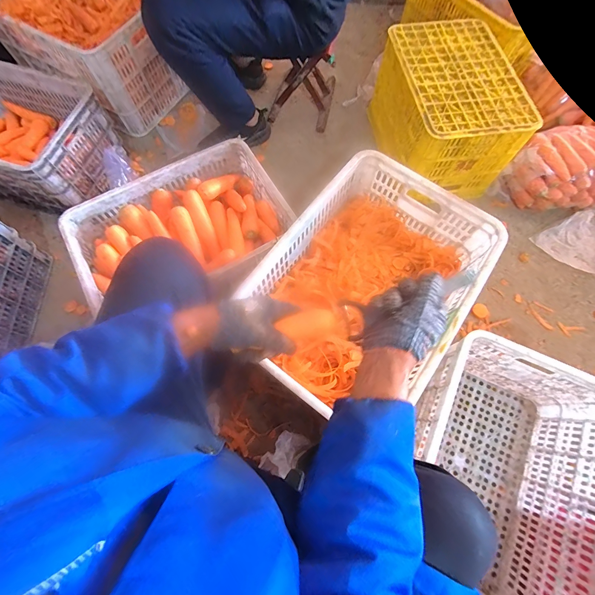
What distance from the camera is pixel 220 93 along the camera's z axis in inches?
38.67

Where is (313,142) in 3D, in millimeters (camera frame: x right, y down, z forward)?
(65, -633, 1232)

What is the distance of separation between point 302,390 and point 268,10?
97.4 cm

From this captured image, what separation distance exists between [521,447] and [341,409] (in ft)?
2.687

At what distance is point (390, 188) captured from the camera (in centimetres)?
85.2

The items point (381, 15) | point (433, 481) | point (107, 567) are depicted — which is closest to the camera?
point (107, 567)

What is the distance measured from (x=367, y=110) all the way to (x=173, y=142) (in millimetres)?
849

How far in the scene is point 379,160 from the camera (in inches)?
31.61

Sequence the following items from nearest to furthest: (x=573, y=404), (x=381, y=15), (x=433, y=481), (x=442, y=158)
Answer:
(x=433, y=481) → (x=573, y=404) → (x=442, y=158) → (x=381, y=15)

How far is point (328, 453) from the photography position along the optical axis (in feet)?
1.080

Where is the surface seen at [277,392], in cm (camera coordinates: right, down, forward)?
(-5.8, 27.7, 88.2)

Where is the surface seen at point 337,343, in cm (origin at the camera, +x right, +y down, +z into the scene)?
(9.5, 10.9, 71.8)

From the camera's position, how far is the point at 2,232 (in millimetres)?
853

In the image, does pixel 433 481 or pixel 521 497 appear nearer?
pixel 433 481

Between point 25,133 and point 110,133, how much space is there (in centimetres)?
32.7

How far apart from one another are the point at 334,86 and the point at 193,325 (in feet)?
4.691

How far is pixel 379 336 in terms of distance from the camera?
0.376m

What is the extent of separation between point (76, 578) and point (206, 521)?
0.297 feet

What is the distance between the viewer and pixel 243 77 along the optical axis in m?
1.335

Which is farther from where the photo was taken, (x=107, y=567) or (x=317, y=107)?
(x=317, y=107)

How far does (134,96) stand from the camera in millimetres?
1117

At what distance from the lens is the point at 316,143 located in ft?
4.049
